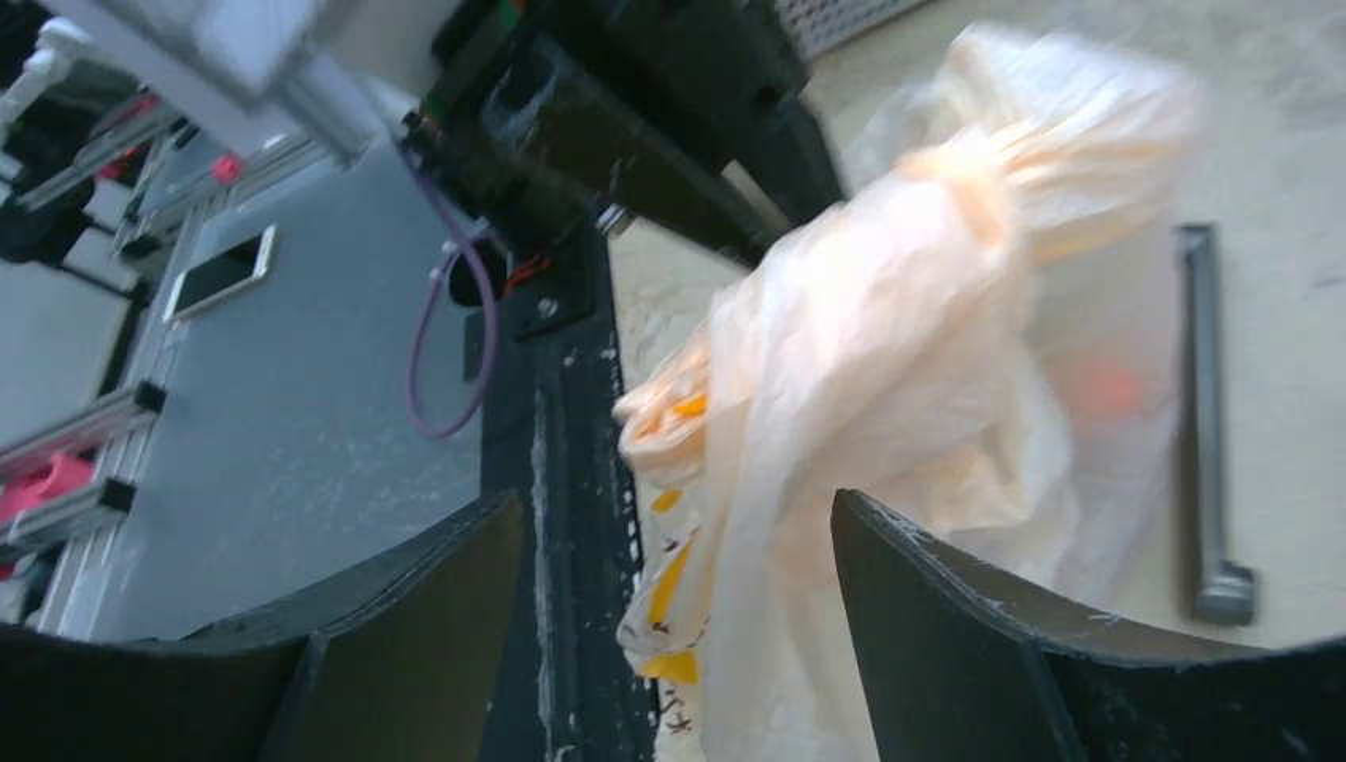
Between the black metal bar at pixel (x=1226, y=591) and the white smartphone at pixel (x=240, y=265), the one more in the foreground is the black metal bar.
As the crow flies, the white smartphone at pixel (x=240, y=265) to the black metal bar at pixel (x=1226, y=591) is 86.9 centimetres.
